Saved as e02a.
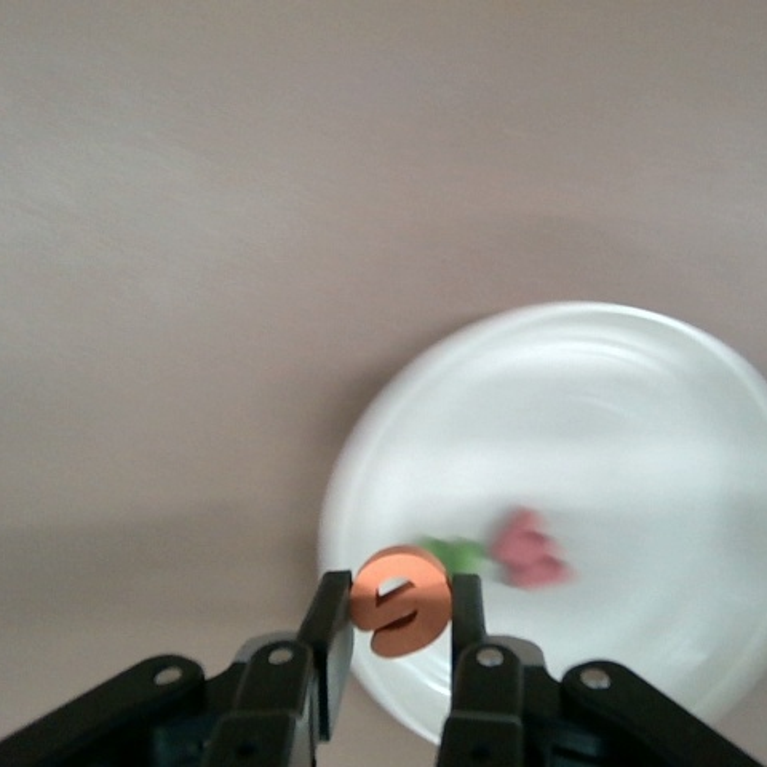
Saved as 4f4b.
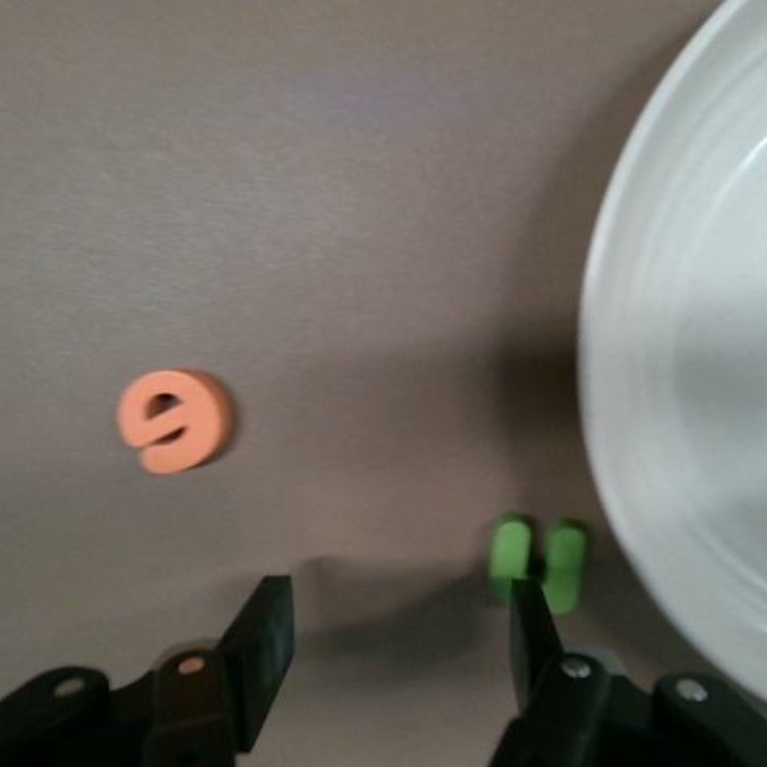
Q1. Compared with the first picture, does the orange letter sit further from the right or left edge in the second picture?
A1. right

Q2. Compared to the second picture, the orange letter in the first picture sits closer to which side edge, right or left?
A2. right

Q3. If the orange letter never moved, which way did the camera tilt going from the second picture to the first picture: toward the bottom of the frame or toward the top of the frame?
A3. toward the top of the frame

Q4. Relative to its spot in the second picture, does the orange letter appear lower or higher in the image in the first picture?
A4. lower

